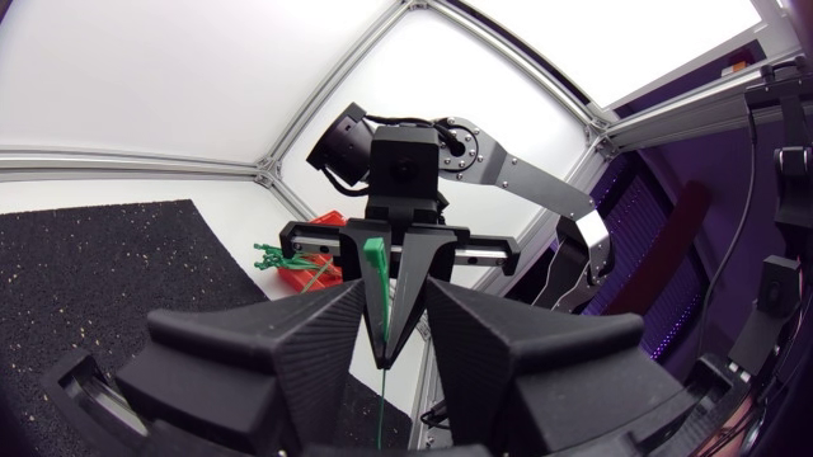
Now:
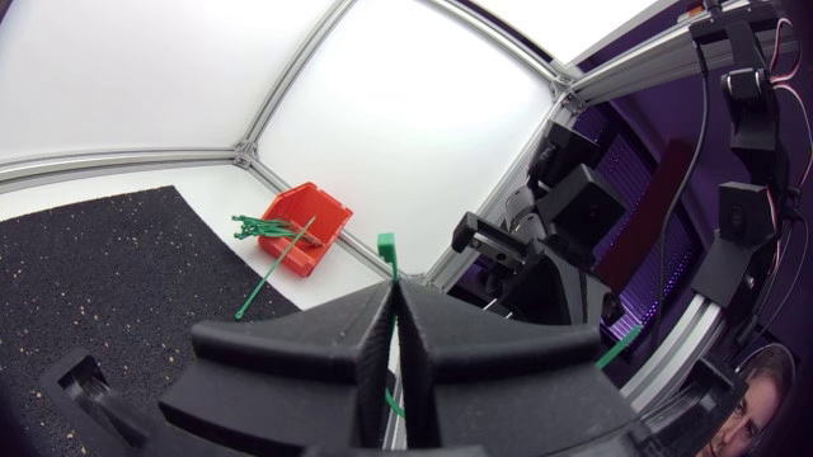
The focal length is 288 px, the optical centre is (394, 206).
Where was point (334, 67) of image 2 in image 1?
[369, 92]
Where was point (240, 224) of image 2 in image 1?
[262, 253]
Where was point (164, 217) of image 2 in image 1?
[179, 235]
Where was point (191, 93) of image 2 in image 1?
[217, 102]
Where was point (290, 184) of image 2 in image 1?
[314, 210]
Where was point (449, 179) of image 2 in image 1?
[478, 219]
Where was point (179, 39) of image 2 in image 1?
[211, 43]
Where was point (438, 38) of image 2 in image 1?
[478, 72]
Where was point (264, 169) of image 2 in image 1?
[287, 191]
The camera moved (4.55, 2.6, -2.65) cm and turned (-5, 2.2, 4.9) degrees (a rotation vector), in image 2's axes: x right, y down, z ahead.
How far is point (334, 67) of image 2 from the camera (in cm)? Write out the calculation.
Same point in image 1: (369, 92)
Lens distortion: too large to triangulate
Depth by eye ≈ 77.5 cm
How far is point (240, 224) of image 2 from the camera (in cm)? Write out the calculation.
Same point in image 1: (262, 253)
Lens distortion: too large to triangulate
Depth by eye ≈ 57.8 cm
